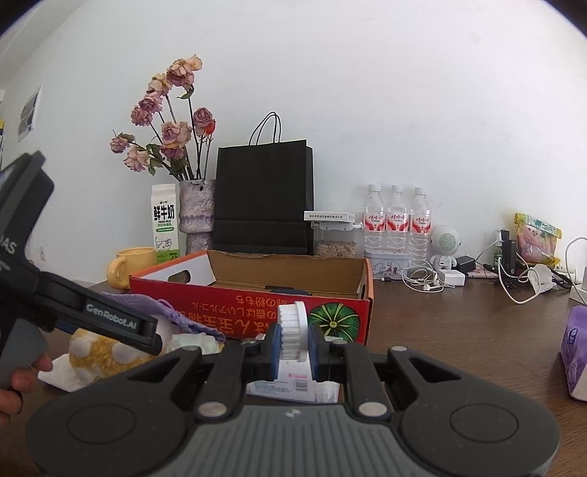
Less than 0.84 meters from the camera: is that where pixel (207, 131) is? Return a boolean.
True
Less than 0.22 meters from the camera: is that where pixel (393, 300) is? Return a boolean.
False
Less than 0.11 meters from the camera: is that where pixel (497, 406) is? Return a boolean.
True
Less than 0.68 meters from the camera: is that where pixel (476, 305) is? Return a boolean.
True
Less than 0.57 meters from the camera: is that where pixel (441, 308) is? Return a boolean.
True
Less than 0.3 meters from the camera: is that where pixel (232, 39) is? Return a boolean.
False
